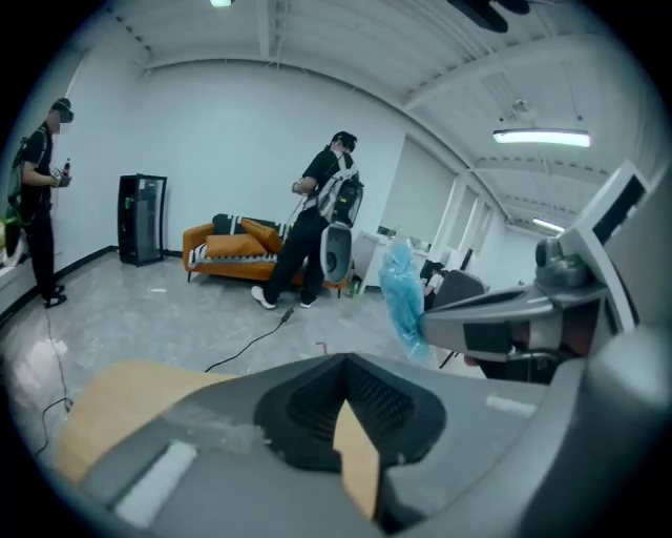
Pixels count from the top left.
- Looking at this photo, what's the depth of the orange sofa located at <233, 269>?
- 1.27 m
- Can you tell how much farther the camera is from the point at <463, 185> than from the backpack located at <343, 198>?
- 1.14 m
- How far into the scene is the point at <327, 348>, counting from the camera?
- 1.10 m
- Is the point at <332, 147> less than 0.54 m away from where the picture was taken? Write 1 for yes and 0 for no.
- 0
- If you measured from the camera, would the point at <461, 164> or the point at <408, 305> be closer?
- the point at <408, 305>
- How far do you reckon the orange sofa located at <233, 269> is from the point at <408, 305>?
- 1.53 m
- Distance of the point at <251, 139> from camera < 0.81 m? Write 1 for yes and 0 for no.
- 0
